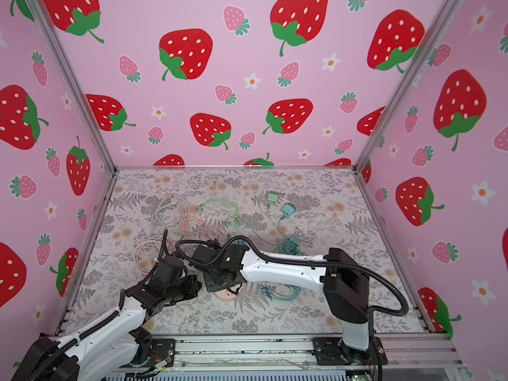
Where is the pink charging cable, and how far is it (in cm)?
(184, 224), 101.8 cm
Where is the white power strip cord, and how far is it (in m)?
(170, 210), 1.092 m
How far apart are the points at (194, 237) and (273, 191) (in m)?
0.406
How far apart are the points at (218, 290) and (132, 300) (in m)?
0.246
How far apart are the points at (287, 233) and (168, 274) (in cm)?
53.3
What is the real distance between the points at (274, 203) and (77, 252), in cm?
81.0
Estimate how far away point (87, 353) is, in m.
0.456
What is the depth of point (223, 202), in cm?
111.5
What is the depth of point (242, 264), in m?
0.571
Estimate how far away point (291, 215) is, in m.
1.064
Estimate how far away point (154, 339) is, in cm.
77.5
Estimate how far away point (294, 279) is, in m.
0.514
